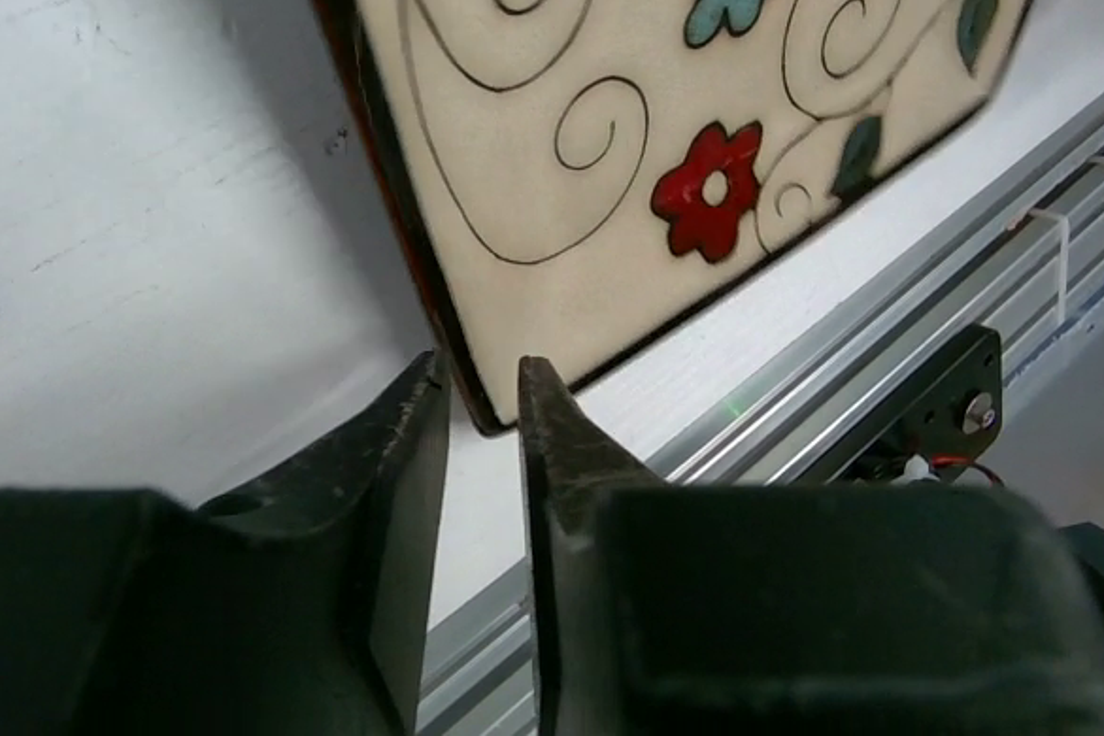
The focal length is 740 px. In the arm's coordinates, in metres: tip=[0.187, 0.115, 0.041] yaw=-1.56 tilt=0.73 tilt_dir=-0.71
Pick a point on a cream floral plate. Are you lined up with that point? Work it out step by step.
Cream floral plate: pixel (635, 55)
Where the gripper would land if lowered vertically: (449, 344)
Offset right in the image ≈ 0.046 m
Offset up in the image ≈ 0.060 m
Image right, in the arm's axes = (cos(yaw), sin(yaw)) = (cos(-1.56), sin(-1.56)) = (0.011, -1.000)
Image up, in the arm's axes = (-sin(yaw), cos(yaw)) = (1.000, 0.011)
Move = offset right × image right + offset up × image up = 0.046 × (0.011, -1.000) + 0.060 × (1.000, 0.011) = (0.061, -0.045) m
Goal = tip + move = (0.187, 0.115) + (0.061, -0.045) = (0.248, 0.070) m
Length of the move = √(0.061² + (-0.045)²) = 0.076 m
Lined up (within 0.02 m)? 0.076 ≥ 0.02, so no
